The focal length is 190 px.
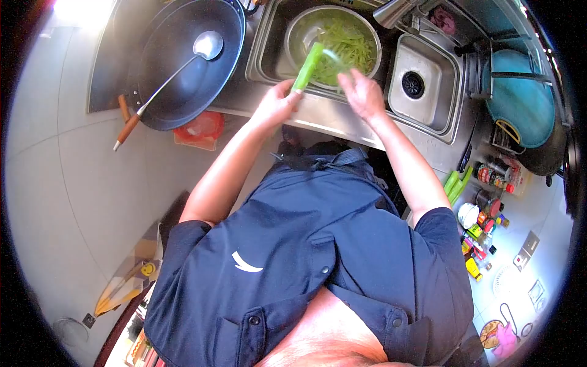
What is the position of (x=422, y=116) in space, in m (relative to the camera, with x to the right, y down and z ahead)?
(0.510, -0.218, 0.585)

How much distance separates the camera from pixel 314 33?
1.928 ft

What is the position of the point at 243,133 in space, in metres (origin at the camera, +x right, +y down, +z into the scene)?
(-0.090, -0.071, 0.336)

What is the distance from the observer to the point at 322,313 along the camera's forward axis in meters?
0.141

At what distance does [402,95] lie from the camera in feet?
1.932

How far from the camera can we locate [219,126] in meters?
0.657

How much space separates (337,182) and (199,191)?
0.247 meters

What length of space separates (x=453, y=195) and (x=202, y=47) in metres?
0.981

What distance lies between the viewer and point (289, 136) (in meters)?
1.268

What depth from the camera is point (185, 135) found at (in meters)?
0.693

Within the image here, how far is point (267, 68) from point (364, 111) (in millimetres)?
546

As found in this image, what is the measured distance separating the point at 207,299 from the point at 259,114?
0.310 meters

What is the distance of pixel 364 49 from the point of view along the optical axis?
566mm

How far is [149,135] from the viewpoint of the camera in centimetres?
56.9

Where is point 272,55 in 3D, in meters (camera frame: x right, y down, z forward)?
(-0.081, -0.474, 0.654)

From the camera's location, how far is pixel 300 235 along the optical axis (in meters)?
0.226
